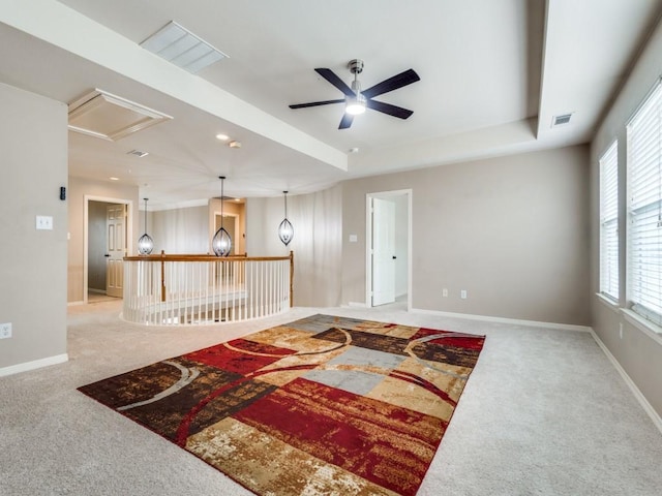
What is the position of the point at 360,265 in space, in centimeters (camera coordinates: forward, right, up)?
(623, 57, -33)

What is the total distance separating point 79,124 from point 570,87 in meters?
5.15

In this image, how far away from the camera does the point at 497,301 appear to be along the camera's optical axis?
4867mm

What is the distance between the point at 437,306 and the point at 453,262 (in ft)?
2.56

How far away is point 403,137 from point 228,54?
289 cm

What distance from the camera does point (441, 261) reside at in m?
5.35

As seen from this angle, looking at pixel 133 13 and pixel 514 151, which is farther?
pixel 514 151

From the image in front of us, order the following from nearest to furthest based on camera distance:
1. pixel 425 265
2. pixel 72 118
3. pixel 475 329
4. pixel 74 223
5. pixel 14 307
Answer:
pixel 14 307 < pixel 72 118 < pixel 475 329 < pixel 425 265 < pixel 74 223

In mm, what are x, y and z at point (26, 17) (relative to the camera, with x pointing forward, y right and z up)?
(2111, -2002, 1519)

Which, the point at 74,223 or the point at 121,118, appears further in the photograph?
the point at 74,223

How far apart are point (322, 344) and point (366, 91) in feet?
8.73

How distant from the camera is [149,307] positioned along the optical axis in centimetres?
490

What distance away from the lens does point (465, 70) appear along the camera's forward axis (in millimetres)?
3061

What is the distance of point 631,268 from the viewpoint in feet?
8.91

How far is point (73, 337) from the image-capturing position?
3957 millimetres

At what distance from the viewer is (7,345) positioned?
9.07 ft

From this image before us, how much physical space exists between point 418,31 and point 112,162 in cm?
525

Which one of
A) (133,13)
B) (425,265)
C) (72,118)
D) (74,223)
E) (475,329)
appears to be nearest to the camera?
(133,13)

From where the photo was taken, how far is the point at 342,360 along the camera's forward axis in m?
3.18

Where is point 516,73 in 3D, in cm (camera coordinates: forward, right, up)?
(311, 180, 169)

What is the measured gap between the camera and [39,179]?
9.64 ft

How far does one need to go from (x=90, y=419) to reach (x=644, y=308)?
13.1 feet

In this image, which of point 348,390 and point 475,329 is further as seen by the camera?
point 475,329
